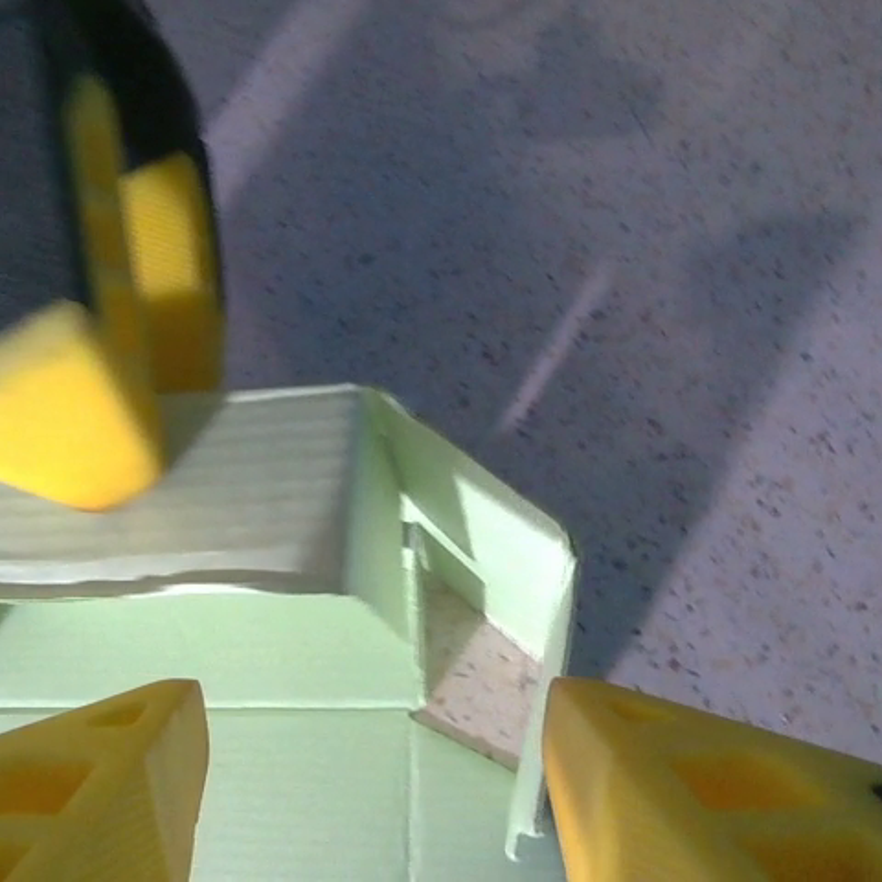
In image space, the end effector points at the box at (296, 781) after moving down.
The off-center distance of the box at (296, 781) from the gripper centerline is 1.9 cm left.
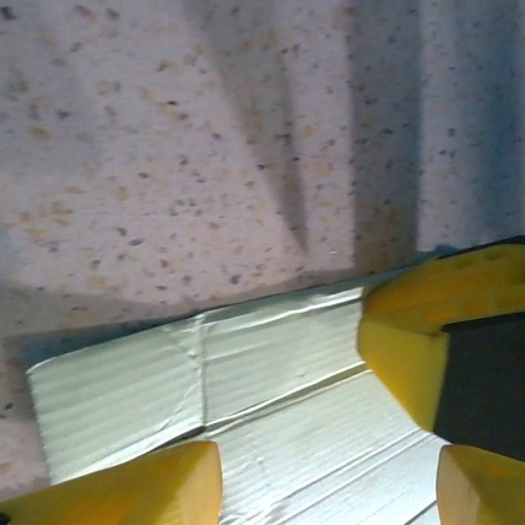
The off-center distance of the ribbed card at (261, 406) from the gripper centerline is 2.2 cm left.
